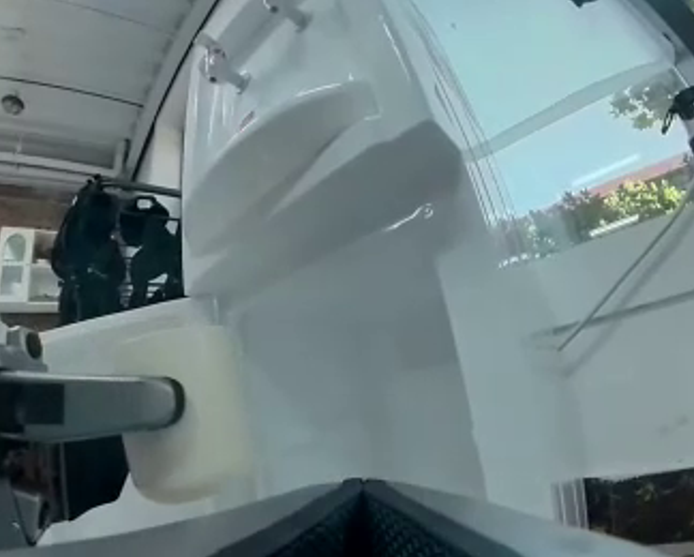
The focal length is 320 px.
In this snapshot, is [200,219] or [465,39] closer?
[200,219]

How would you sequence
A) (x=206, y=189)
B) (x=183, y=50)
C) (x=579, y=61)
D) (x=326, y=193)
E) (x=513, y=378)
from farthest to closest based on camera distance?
(x=183, y=50) → (x=579, y=61) → (x=206, y=189) → (x=326, y=193) → (x=513, y=378)

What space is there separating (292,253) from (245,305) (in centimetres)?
10.3

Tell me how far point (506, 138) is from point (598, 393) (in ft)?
1.216

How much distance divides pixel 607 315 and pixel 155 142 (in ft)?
10.563

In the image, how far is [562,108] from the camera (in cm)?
38.5

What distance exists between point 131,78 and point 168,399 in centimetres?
345.8

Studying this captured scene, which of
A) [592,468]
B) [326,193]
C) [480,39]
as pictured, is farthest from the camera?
[480,39]

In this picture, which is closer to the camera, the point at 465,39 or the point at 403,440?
the point at 403,440

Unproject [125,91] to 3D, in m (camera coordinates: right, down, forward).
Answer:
(-2.008, -1.768, 2.497)

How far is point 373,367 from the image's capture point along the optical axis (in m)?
0.396

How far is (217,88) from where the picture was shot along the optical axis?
16.20 inches

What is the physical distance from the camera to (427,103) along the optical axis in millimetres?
171

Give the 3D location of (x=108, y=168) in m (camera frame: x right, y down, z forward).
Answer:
(-2.427, -1.192, 2.883)

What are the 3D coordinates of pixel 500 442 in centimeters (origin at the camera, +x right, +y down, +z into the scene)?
(8.5, 8.8, 15.1)

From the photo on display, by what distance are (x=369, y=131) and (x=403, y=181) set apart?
37 mm

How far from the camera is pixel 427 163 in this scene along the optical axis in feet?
0.619

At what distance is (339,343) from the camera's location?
41.0cm

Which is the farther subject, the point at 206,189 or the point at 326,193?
the point at 206,189

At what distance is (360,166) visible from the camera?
193 millimetres

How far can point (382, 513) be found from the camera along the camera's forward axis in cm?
8.4

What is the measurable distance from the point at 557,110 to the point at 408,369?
0.418 metres

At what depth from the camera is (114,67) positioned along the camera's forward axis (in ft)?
7.350
